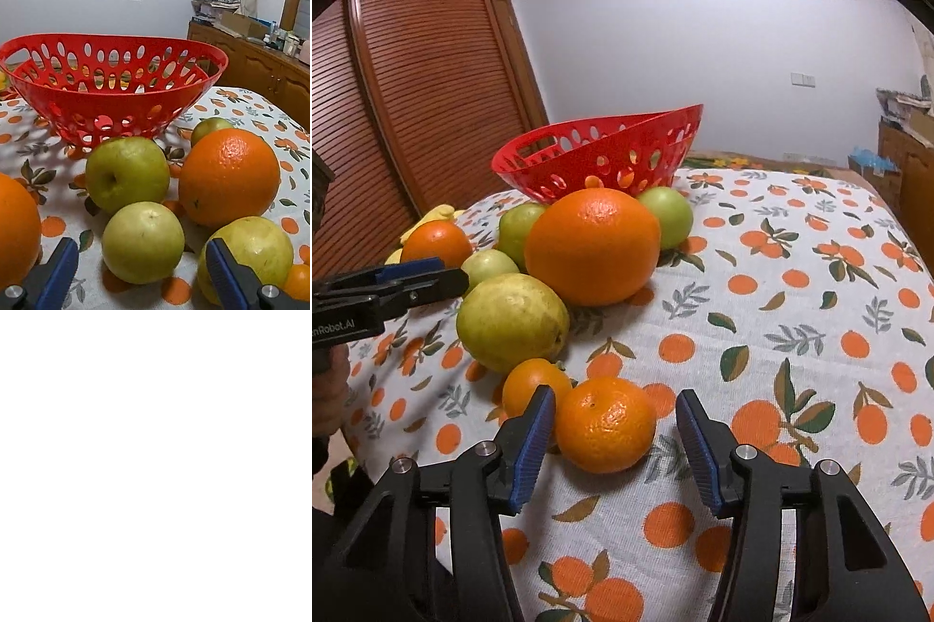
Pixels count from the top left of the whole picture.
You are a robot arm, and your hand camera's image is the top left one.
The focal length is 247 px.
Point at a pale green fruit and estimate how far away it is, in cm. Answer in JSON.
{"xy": [143, 242], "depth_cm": 12.8}
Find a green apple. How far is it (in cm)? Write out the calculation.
Location: (128, 175)
Opposite edges: (85, 184), (167, 162)
Span in the image = √((167 − 85)² + (184 − 162)²) = 85 px
Real span ≈ 5.9 cm
Depth = focal length × real span ÷ span in the image = 247 × 5.9 ÷ 85 = 17.1 cm
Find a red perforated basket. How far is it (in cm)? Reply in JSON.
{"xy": [112, 40], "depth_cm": 32.4}
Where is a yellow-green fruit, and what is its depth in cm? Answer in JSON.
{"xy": [258, 248], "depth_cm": 11.8}
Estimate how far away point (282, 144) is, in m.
0.316
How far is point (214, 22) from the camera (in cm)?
167.3
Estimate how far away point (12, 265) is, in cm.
11.1
